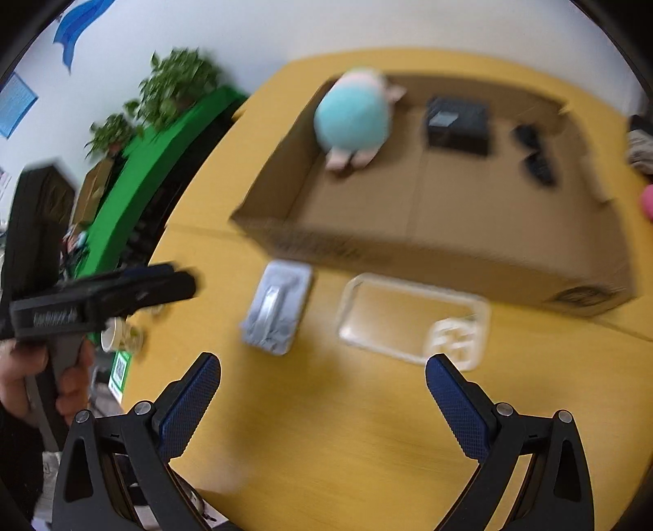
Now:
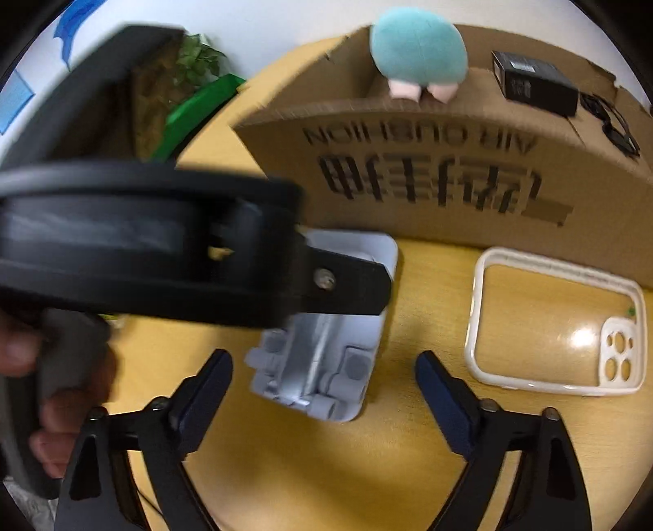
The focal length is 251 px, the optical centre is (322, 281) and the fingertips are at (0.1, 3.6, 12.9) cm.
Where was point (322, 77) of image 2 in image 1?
[277, 166]
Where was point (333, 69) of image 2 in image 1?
[286, 151]
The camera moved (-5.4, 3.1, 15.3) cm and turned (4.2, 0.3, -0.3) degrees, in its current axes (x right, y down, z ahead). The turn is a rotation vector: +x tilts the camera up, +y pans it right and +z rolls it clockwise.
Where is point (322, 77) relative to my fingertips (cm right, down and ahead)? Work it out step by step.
Match in image 1: (277, 166)
Lens distortion: too large to triangulate
Estimated depth ≈ 14.8 cm
Right of the camera ≈ 0.0 cm
Down from the camera ≈ -15.9 cm
From the fingertips = (right, down, depth) − fingertips = (0.0, -15.9, 14.8) − (0.1, 3.6, 12.9) = (-0.1, -19.5, 1.9) cm
Between the fingers? no
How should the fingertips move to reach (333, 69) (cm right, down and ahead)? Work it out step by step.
Match in image 1: (286, 151)
Lens distortion: too large to triangulate
Estimated depth ≈ 15.7 cm
Right of the camera ≈ 1.0 cm
Down from the camera ≈ -18.1 cm
From the fingertips = (right, down, depth) − fingertips = (1.0, -18.1, 15.7) − (0.1, 3.6, 12.9) = (0.9, -21.7, 2.8) cm
Between the fingers? no
